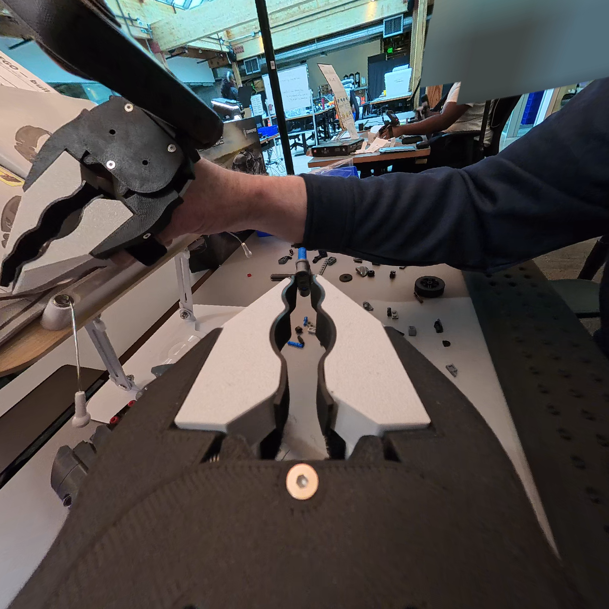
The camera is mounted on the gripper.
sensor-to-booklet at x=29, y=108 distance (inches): 10.4
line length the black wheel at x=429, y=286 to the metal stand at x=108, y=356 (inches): 17.1
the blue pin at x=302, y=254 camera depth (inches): 6.0
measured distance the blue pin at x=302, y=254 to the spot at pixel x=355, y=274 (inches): 13.6
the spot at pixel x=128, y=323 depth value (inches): 18.8
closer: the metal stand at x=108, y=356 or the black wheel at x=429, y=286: metal stand
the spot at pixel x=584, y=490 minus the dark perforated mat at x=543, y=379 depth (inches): -2.6
